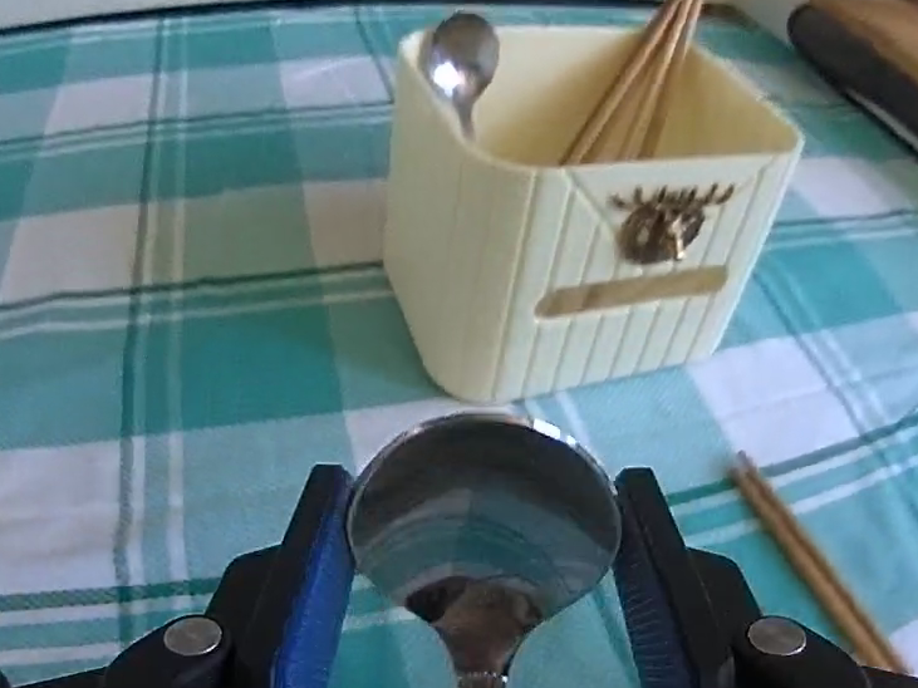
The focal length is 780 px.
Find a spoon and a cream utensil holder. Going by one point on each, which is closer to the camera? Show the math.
Spoon: at (460, 53), depth ≈ 34.6 cm
Cream utensil holder: at (530, 274), depth ≈ 29.5 cm
Compare the depths: 29.5 < 34.6
Answer: cream utensil holder
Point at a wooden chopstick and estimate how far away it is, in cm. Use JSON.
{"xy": [801, 546], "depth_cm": 30.0}
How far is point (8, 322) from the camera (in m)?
0.336
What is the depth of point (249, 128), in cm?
49.7
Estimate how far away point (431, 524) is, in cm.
11.1
